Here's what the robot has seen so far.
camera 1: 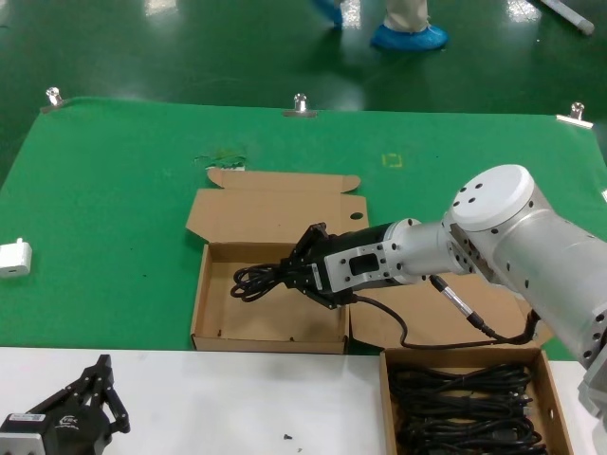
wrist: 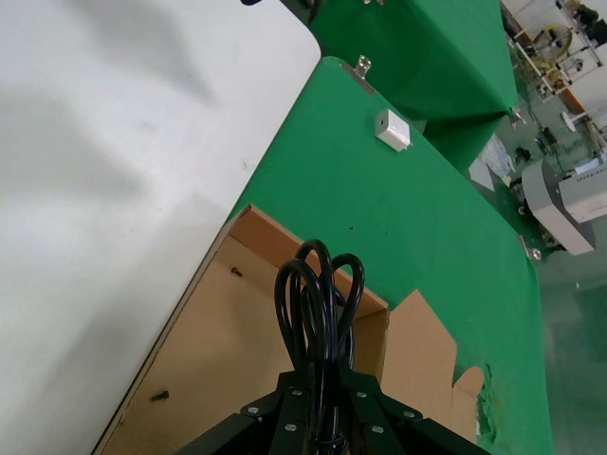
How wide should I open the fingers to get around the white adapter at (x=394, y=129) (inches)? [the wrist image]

2.7 inches

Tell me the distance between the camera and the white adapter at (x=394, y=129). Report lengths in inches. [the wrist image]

It's about 22.4 inches away.

